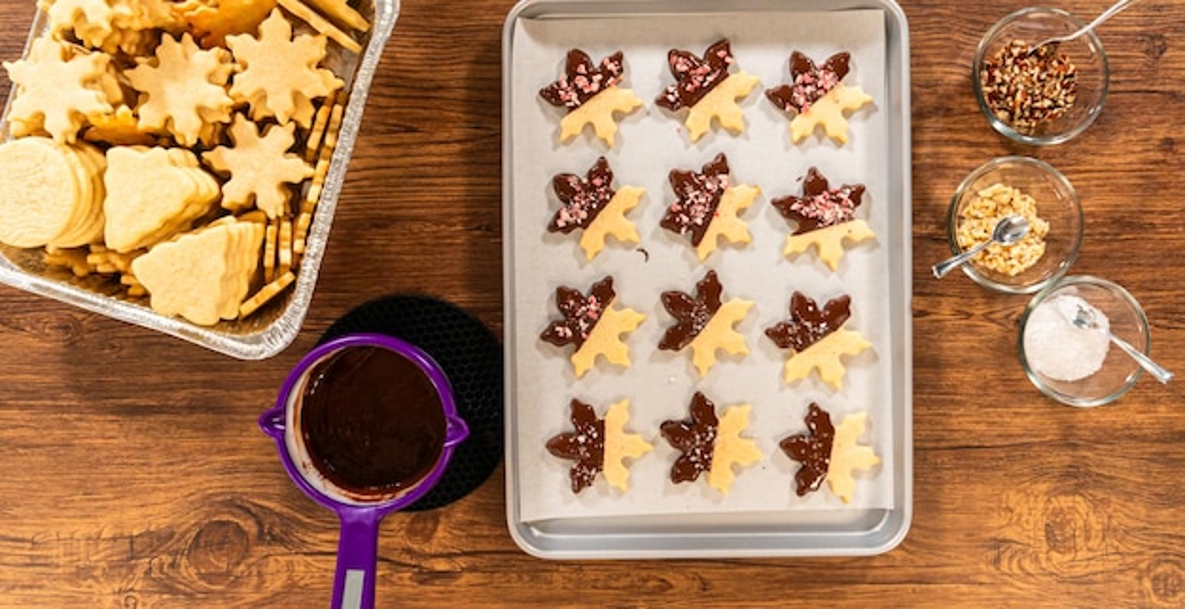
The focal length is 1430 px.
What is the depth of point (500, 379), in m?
1.184
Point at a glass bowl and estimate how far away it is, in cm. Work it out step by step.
Pixel: (1047, 210)
Opposite edges: (989, 161), (1055, 278)
Apparent size = √((1055 - 989)² + (278 - 161)²) = 134 px
Physical size ≈ 11.2 cm
Depth = focal length × physical size / apparent size = 1430 × 11.2 / 134 = 119.5 cm
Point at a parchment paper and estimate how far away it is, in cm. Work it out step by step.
Pixel: (684, 269)
Opposite edges: (680, 511), (710, 16)
Apparent size = √((710 - 680)² + (511 - 16)²) = 496 px
Physical size ≈ 41.3 cm
Depth = focal length × physical size / apparent size = 1430 × 41.3 / 496 = 119.1 cm
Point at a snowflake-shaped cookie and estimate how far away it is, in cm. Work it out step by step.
Pixel: (281, 72)
Opposite edges: (248, 34), (311, 121)
Apparent size = √((311 - 248)² + (121 - 34)²) = 107 px
Physical size ≈ 7.9 cm
Depth = focal length × physical size / apparent size = 1430 × 7.9 / 107 = 105.6 cm
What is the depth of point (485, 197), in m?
1.191
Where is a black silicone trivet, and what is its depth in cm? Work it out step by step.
Pixel: (460, 369)
Opposite edges: (407, 295), (489, 475)
Apparent size = √((489 - 407)² + (475 - 295)²) = 198 px
Physical size ≈ 16.3 cm
Depth = focal length × physical size / apparent size = 1430 × 16.3 / 198 = 117.7 cm
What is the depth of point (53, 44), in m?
1.018
